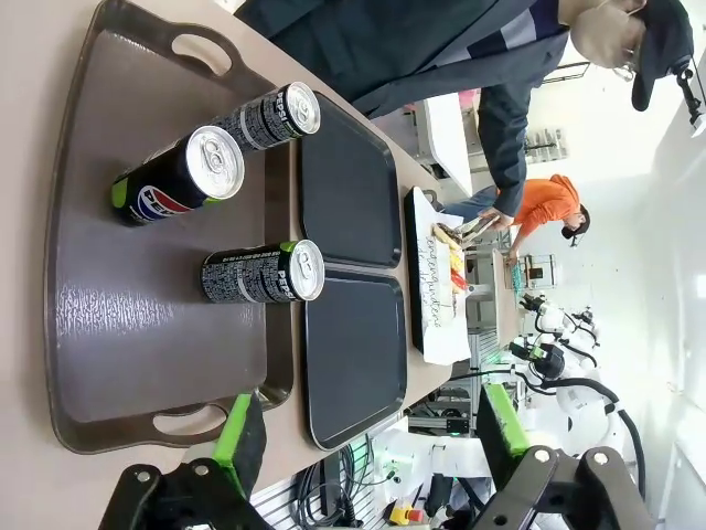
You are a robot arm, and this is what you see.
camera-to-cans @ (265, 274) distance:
0.32 meters.
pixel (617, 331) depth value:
3.08 meters.
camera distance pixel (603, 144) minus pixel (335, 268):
1.99 meters.
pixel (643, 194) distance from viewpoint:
2.68 meters.
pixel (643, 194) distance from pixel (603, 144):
0.58 meters.
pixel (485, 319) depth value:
2.15 meters.
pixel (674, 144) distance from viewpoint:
2.10 meters.
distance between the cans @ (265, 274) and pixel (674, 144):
3.10 meters.
